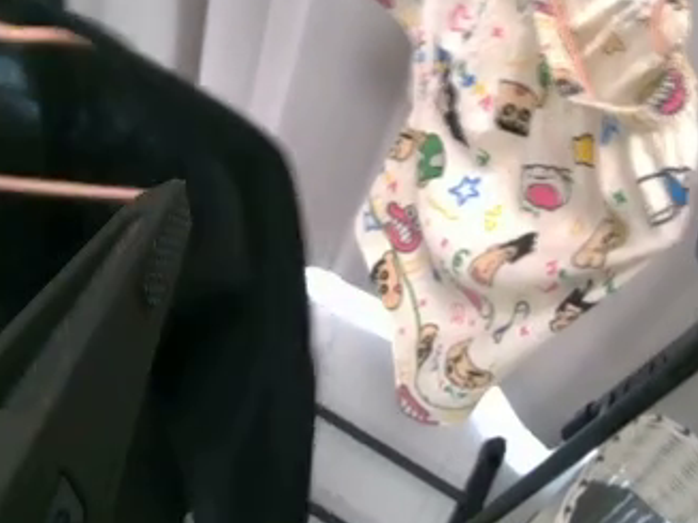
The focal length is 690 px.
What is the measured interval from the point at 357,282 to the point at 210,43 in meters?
0.502

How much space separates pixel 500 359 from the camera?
0.521m

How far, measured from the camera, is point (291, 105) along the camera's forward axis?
3.512ft

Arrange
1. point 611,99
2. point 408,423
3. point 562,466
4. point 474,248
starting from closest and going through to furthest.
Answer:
1. point 611,99
2. point 474,248
3. point 562,466
4. point 408,423

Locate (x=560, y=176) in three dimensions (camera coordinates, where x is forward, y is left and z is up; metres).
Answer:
(0.447, -0.140, 0.057)

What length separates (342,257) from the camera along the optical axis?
4.213 feet

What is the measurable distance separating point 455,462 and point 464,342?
29.57 inches

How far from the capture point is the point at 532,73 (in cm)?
45.4

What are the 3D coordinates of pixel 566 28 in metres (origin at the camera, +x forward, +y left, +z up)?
(0.411, -0.135, 0.145)

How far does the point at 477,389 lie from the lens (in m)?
0.571

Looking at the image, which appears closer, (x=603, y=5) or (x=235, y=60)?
(x=603, y=5)

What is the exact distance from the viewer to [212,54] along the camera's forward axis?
1096mm

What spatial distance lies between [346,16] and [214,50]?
0.278 meters

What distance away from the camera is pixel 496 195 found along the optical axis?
0.532m

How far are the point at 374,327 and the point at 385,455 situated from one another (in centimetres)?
23.3

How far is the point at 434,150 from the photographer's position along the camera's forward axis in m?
0.589

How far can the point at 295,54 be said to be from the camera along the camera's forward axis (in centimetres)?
99.6

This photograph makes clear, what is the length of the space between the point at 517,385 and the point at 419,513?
30.0cm

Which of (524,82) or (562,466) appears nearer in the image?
(524,82)

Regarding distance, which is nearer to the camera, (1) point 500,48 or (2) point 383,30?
(1) point 500,48

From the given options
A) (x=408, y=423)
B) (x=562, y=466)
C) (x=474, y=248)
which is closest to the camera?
(x=474, y=248)

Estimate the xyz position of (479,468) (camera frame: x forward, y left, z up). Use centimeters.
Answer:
(124.2, -23.3, -36.7)

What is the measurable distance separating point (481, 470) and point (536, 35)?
3.141 ft
